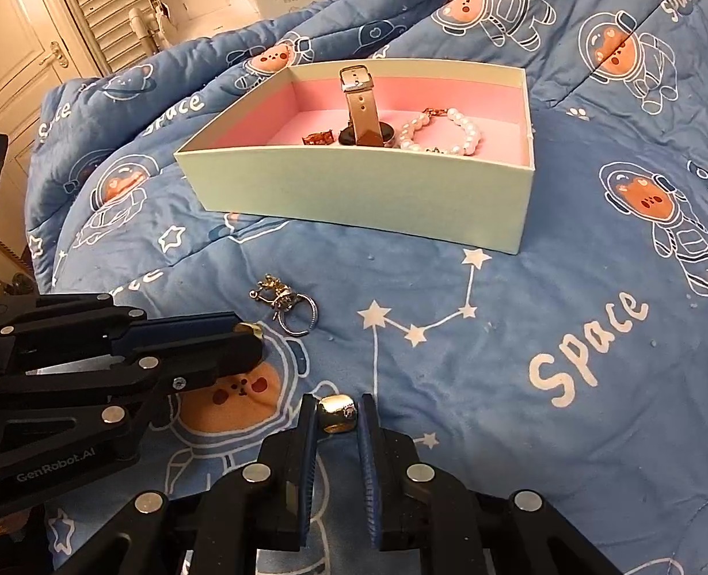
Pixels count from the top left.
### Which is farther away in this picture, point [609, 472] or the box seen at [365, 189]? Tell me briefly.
That's the box seen at [365, 189].

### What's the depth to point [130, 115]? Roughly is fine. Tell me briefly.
About 11 inches from the camera.

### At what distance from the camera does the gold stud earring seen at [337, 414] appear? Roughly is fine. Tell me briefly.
The camera is 5 inches from the gold stud earring seen at [337, 414].

